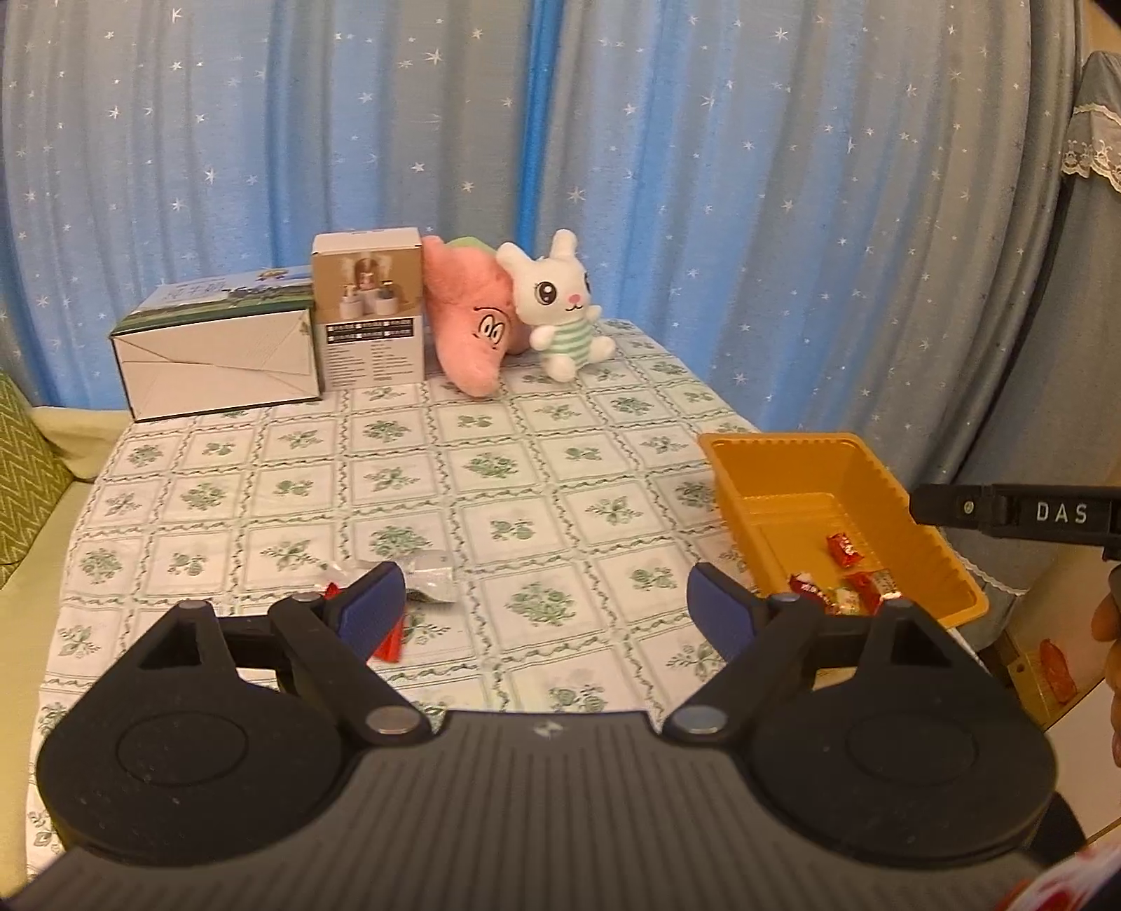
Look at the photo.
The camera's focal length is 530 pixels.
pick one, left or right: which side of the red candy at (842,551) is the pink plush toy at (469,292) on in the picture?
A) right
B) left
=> B)
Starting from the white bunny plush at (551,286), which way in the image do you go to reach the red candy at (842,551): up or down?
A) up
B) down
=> B)
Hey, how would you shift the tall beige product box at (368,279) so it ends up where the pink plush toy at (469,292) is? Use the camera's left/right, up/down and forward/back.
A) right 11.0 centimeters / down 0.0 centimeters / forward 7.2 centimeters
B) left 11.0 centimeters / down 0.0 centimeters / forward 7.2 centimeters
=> A)
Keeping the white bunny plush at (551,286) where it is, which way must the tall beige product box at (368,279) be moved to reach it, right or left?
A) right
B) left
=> A)
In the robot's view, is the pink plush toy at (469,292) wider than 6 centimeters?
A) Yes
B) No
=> A)
